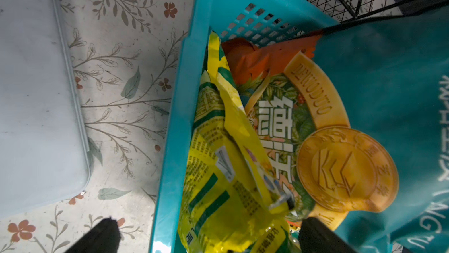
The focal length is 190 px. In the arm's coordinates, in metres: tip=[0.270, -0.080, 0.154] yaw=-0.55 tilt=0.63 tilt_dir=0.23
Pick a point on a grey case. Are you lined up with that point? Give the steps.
Grey case: pixel (10, 146)
Spot straight below the gripper: (181, 196)
Offset right in the picture ≈ -0.108 m
Offset up in the picture ≈ 0.029 m
Picture right, in the arm's axes = (cos(yaw), sin(yaw)) = (cos(-0.55), sin(-0.55)) = (0.853, -0.523)
Picture up, in the arm's axes = (-sin(yaw), cos(yaw)) = (0.523, 0.853)
Move = offset right × picture right + offset up × picture up = -0.108 × (0.853, -0.523) + 0.029 × (0.523, 0.853) = (-0.077, 0.081) m
Target = tip + move = (0.270, -0.080) + (-0.077, 0.081) = (0.193, 0.001) m
Length of the move = √((-0.077)² + 0.081²) = 0.112 m
Lined up (within 0.02 m)? 0.112 ≥ 0.02, so no
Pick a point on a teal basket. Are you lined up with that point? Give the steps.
Teal basket: pixel (246, 6)
Spot straight below the gripper: (181, 196)
Offset right in the picture ≈ 0.063 m
Offset up in the picture ≈ 0.134 m
Picture right, in the arm's axes = (cos(yaw), sin(yaw)) = (cos(-0.55), sin(-0.55)) = (0.853, -0.523)
Picture up, in the arm's axes = (-sin(yaw), cos(yaw)) = (0.523, 0.853)
Move = offset right × picture right + offset up × picture up = 0.063 × (0.853, -0.523) + 0.134 × (0.523, 0.853) = (0.124, 0.081) m
Target = tip + move = (0.270, -0.080) + (0.124, 0.081) = (0.394, 0.001) m
Length of the move = √(0.124² + 0.081²) = 0.148 m
Lined up (within 0.02 m)? 0.148 ≥ 0.02, so no
